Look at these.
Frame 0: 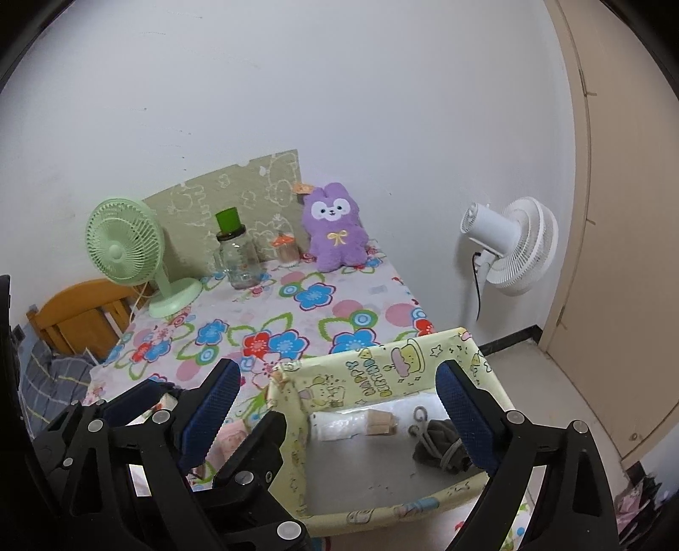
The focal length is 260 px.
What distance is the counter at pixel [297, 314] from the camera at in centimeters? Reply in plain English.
The camera is 47.2 centimeters from the counter at pixel [297, 314].
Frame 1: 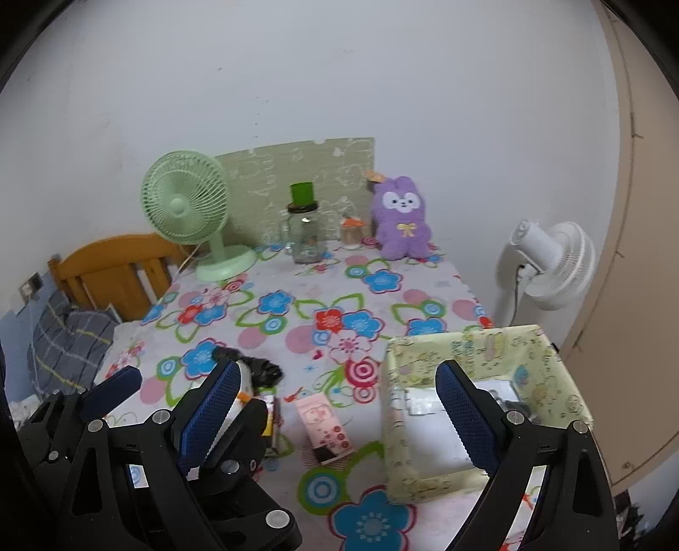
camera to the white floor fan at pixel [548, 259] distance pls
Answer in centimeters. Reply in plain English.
Looks like 55.3 centimeters.
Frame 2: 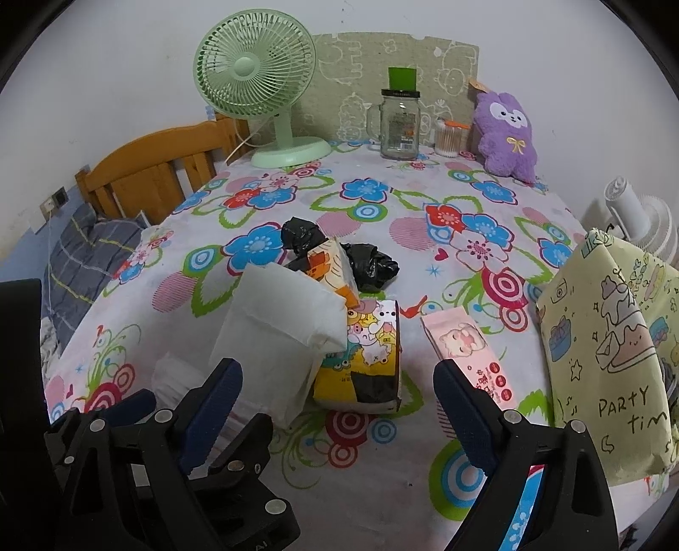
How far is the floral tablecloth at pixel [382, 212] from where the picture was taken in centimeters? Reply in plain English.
Roughly 30.4 centimeters from the viewpoint.
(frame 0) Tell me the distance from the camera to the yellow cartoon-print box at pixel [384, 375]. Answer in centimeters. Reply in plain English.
That's 25.0 centimeters.
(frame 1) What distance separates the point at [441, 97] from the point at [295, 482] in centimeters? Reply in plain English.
Straight line: 82.6 centimeters.
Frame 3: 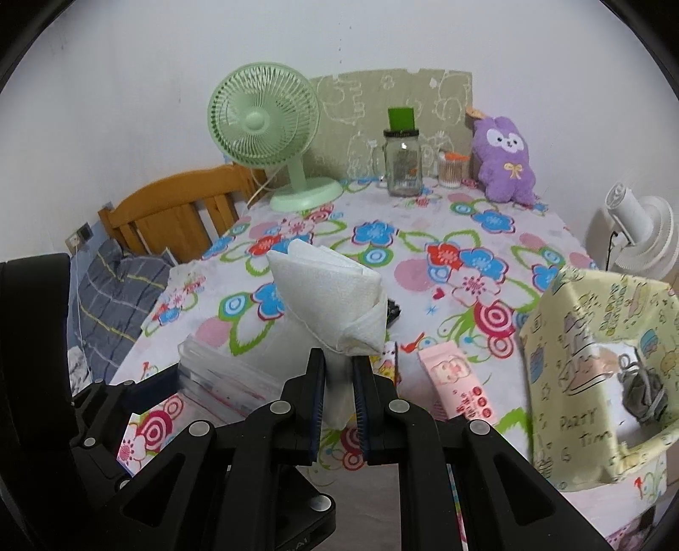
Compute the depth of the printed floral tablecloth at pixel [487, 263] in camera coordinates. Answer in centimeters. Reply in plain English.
Its depth is about 31.1 centimeters.
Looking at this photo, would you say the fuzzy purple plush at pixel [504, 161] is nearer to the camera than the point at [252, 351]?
no
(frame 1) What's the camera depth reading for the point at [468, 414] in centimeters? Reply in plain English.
Somewhere near 7.7 centimeters.
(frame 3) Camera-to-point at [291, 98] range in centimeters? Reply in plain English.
The point at [291, 98] sits about 34.1 centimeters away.
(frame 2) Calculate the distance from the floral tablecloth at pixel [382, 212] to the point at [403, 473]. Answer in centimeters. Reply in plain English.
They're about 27.3 centimeters apart.
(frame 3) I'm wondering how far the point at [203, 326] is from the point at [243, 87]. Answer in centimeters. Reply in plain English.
roughly 39.2 centimeters
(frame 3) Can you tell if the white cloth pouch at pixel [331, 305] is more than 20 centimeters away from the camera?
no
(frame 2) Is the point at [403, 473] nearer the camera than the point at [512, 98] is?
yes
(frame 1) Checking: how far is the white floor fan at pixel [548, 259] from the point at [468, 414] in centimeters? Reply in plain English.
I get 73.3 centimeters.
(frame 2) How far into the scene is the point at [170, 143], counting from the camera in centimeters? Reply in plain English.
About 56.1 centimeters from the camera.
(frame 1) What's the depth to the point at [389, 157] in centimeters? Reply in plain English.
Close to 60.7 centimeters.
